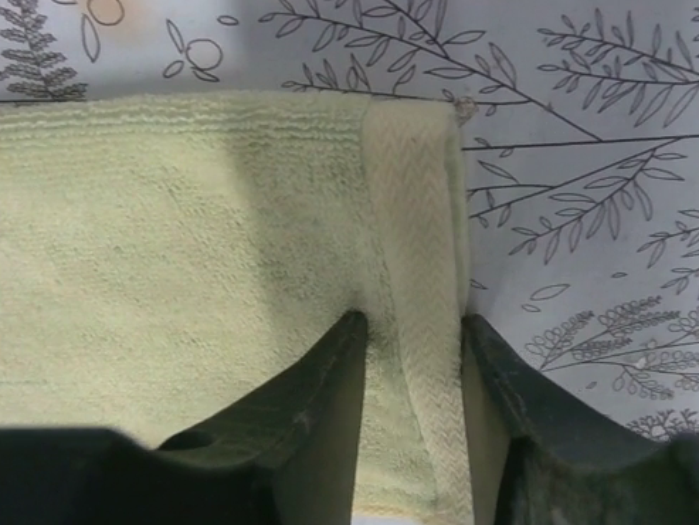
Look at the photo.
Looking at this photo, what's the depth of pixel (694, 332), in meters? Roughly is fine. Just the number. 0.14
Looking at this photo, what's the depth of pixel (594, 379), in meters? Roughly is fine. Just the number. 0.15
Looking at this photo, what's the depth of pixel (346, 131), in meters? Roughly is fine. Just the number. 0.12
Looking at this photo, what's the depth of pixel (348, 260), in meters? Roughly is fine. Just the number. 0.13
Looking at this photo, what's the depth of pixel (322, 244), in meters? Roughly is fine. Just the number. 0.13
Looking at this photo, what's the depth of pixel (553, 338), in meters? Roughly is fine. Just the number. 0.15
